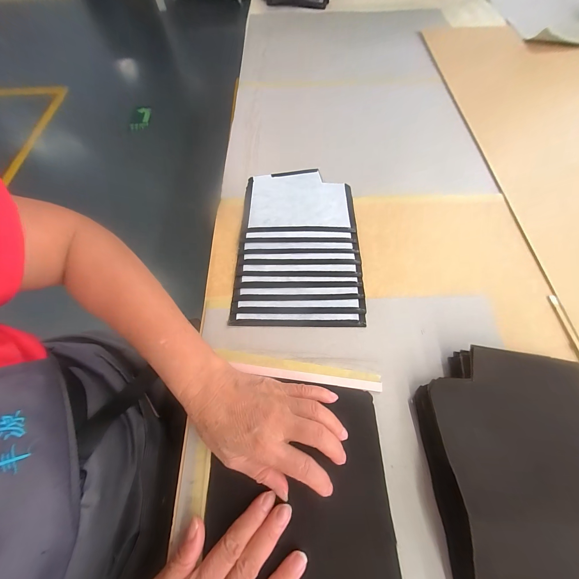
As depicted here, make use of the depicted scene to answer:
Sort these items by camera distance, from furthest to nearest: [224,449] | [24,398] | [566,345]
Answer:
[566,345], [224,449], [24,398]

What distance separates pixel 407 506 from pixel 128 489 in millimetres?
293

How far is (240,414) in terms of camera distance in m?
0.234

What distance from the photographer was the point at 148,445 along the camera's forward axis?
322mm

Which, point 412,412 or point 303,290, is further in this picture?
point 303,290

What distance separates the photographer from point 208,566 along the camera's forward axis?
0.210 meters

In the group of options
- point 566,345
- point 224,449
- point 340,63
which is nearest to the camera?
point 224,449

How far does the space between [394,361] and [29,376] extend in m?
0.340

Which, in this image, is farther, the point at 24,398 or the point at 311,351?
the point at 311,351

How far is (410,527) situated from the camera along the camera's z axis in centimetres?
23.7

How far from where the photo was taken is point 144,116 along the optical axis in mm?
1759

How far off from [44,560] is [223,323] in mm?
223

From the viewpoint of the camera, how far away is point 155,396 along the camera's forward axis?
0.365 meters

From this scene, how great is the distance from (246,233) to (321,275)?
12.9 cm

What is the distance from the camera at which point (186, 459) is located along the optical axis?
262 mm

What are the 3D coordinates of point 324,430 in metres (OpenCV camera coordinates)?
(0.032, 0.130, 0.237)

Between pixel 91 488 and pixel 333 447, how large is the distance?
0.235 m

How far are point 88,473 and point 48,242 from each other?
226 millimetres

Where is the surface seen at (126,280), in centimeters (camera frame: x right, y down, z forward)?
(-16.4, -0.9, 25.8)

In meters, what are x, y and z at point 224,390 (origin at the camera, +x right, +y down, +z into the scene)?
(-0.063, 0.097, 0.246)

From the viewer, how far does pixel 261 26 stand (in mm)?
699

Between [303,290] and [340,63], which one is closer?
[303,290]

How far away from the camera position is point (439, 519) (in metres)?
0.242
